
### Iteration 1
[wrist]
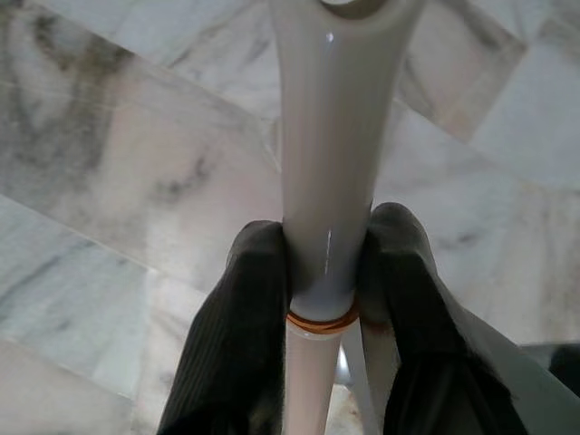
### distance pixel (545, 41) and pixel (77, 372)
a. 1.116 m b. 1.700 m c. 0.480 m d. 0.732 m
a

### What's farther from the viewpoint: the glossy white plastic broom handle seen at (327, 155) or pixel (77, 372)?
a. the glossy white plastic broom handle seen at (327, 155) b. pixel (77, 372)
b


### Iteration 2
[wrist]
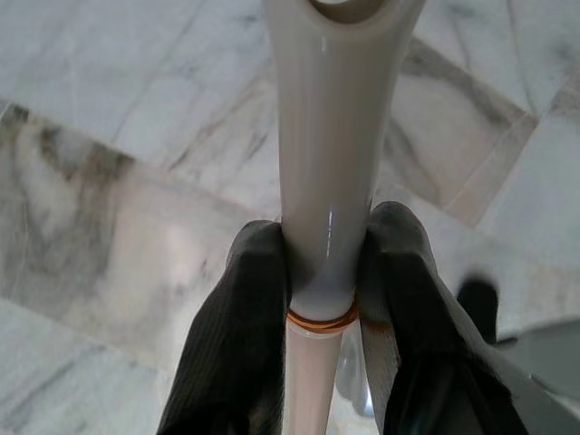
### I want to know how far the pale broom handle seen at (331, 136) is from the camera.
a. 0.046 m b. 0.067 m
b

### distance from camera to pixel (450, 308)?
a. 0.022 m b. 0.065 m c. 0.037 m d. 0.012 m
b

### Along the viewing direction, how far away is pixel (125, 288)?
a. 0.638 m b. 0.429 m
a

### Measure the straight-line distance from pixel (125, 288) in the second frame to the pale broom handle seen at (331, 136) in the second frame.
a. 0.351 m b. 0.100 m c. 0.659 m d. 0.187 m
c

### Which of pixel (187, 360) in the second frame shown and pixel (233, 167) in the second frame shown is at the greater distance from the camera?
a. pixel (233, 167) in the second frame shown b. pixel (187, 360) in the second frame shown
a

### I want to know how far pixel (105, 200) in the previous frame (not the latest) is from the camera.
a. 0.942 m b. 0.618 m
b

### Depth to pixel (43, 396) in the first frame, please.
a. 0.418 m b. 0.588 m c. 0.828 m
b

